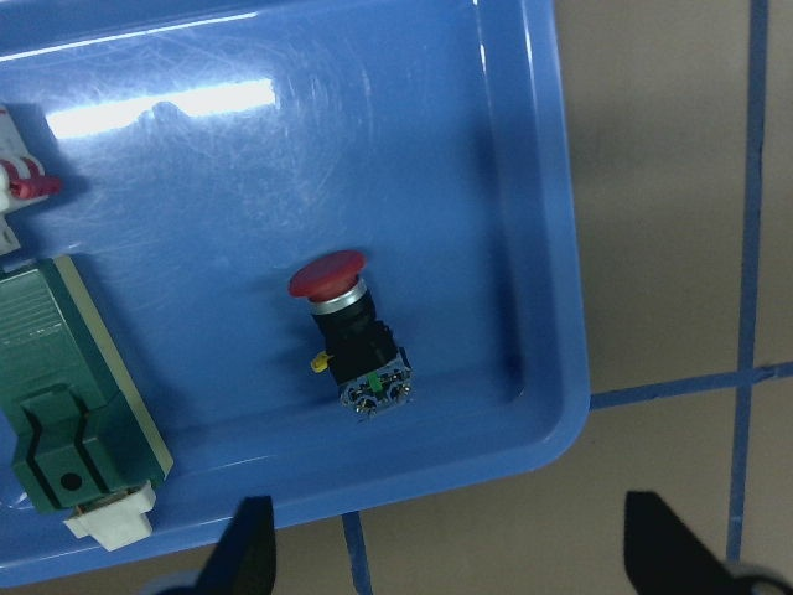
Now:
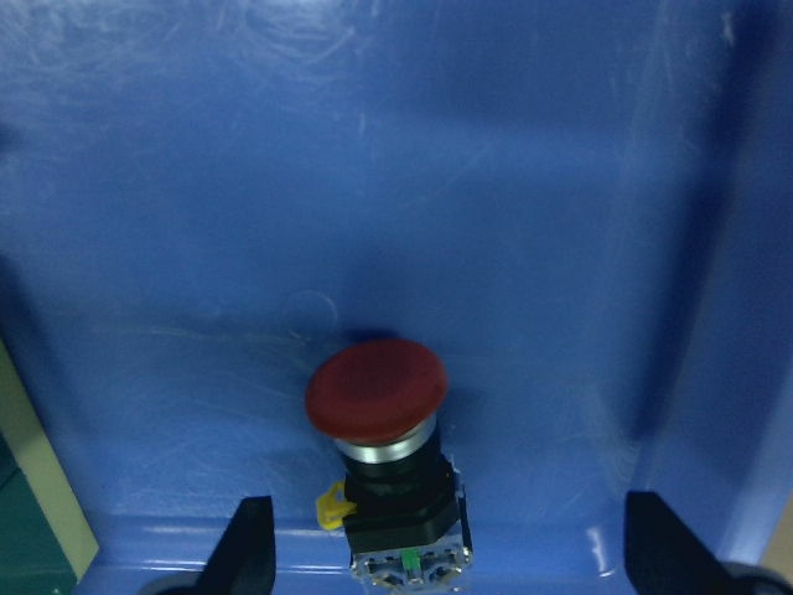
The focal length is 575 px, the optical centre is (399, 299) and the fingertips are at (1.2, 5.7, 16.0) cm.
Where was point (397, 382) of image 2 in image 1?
[338, 264]
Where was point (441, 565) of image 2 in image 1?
[395, 384]
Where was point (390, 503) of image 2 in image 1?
[353, 342]
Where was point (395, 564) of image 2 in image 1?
[367, 390]
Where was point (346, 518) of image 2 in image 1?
[329, 361]
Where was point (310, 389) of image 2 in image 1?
[290, 284]
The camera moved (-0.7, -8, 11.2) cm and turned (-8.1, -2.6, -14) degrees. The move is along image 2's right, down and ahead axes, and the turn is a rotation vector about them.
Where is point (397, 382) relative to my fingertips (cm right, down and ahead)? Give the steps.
Match in image 1: (338, 264)
Lens distortion: small
With the camera's turn undone = (338, 264) rotated by (8.1, 2.6, 14) degrees = (384, 171)
Shift in y = 171 - 382 = -211 px
Pixels from centre = 171 - 299 = -128 px
Depth = (focal length * move down - pixels from centre * move ahead) / shift = (575 * (-8) - (-128) * 11.2) / (-211) = (-4600 - (-1433.6)) / (-211) = -3166.4 / (-211) = 15.0 cm
Right of the camera = (x - centre x) * depth / focal length = (397 - 399) * 15.0 / 575 = -0.1 cm
Down from the camera = (y - centre y) * depth / focal length = (382 - 299) * 15.0 / 575 = 2.2 cm
Offset = (right, down, depth) - fingertips = (-0.1, 2.2, 15.0) - (1.2, 5.7, 16.0) = (-1.3, -3.5, -1.0) cm
If I closed now, would that point be between the fingertips? no
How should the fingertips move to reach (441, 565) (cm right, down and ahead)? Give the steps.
Match in image 1: (395, 384)
Lens distortion: small
With the camera's turn undone = (395, 384) rotated by (8.1, 2.6, 14) degrees = (410, 303)
Shift in y = 303 - 565 = -262 px
Pixels from centre = 303 - 299 = 4 px
Depth = (focal length * move down - pixels from centre * move ahead) / shift = (575 * (-8) - 4 * 11.2) / (-262) = (-4600 - 44.8) / (-262) = -4644.8 / (-262) = 17.7 cm
Right of the camera = (x - centre x) * depth / focal length = (441 - 399) * 17.7 / 575 = 1.3 cm
Down from the camera = (y - centre y) * depth / focal length = (565 - 299) * 17.7 / 575 = 8.2 cm
Offset = (right, down, depth) - fingertips = (1.3, 8.2, 17.7) - (1.2, 5.7, 16.0) = (0.1, 2.5, 1.7) cm
If I closed now, would that point be between the fingertips? no
